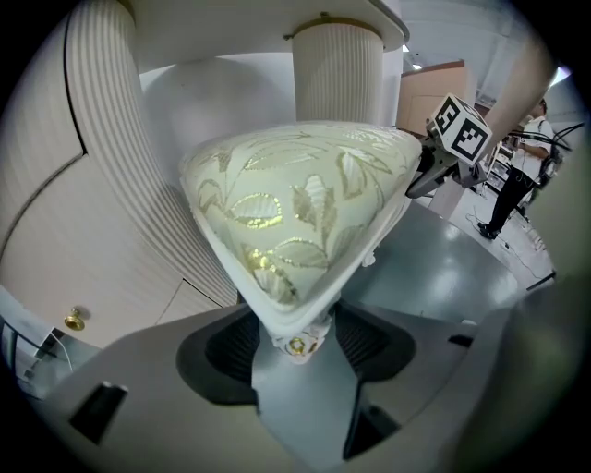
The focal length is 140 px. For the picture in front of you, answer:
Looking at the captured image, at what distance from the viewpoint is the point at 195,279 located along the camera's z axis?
0.768ft

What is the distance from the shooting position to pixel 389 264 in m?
0.470

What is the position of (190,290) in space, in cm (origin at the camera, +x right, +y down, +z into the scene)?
(-20.4, 10.8, 21.9)

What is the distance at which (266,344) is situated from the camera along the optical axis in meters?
0.313

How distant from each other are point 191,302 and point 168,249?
0.386ft

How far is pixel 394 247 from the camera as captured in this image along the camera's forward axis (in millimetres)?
517

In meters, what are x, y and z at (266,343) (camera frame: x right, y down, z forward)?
(-0.083, 0.292, 0.315)

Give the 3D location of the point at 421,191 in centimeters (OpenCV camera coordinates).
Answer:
(22.4, -7.7, 19.7)

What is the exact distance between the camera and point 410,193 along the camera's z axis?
8.40 inches

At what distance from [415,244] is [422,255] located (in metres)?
0.062

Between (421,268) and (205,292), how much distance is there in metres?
0.710

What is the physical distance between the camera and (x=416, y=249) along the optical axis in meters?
0.493

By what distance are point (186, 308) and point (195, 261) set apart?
0.092 m

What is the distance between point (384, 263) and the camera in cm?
47.4

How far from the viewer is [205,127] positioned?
1.351ft

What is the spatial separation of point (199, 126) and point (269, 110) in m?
0.312

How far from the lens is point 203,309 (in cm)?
24.8
